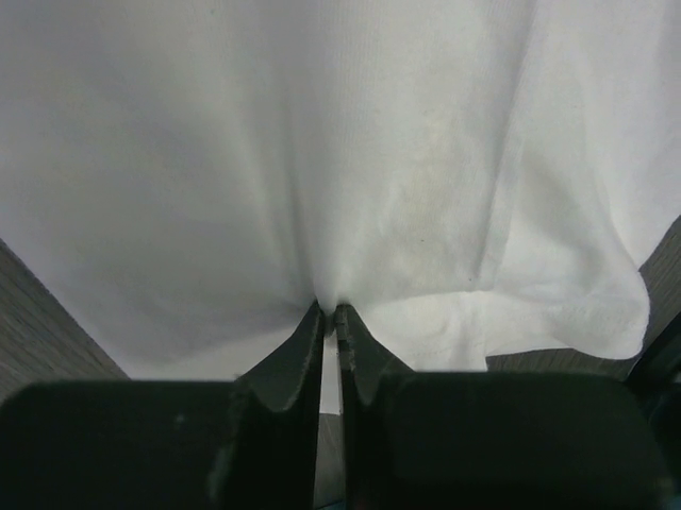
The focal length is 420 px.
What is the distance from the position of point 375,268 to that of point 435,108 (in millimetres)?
51

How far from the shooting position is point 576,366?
26.0 centimetres

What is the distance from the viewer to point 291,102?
0.093m

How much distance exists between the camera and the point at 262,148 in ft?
0.327

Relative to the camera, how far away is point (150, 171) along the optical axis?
0.097 m

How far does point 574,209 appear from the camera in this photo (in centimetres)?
13.0

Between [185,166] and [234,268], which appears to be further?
[234,268]

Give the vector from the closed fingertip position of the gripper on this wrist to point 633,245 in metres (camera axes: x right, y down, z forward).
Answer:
(0.115, -0.023, 0.008)

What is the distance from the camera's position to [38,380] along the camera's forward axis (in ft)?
0.455

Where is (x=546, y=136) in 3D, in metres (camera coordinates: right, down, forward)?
(0.056, -0.033, 0.113)

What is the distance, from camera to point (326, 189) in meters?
0.109

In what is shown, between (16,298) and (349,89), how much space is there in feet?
0.344

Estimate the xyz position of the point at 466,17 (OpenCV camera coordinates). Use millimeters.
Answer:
(27, -52, 90)

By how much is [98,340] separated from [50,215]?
0.051 metres

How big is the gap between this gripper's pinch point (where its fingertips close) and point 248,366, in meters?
0.041

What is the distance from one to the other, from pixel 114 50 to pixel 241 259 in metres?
0.060

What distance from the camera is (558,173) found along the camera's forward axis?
4.75 inches

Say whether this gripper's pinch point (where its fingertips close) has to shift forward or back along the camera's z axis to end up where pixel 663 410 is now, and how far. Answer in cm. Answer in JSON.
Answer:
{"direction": "forward", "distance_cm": 16.5}

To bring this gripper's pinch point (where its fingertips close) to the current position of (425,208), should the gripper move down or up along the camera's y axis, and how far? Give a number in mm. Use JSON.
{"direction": "up", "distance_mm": 32}

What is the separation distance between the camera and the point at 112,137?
3.51 inches

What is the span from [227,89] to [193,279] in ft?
0.189

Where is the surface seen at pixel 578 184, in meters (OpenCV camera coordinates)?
(0.071, -0.022, 0.124)

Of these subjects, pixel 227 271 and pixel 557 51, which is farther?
pixel 227 271

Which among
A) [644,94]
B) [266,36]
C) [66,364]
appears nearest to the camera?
[266,36]

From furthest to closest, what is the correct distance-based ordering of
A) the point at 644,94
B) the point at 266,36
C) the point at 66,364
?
the point at 66,364
the point at 644,94
the point at 266,36
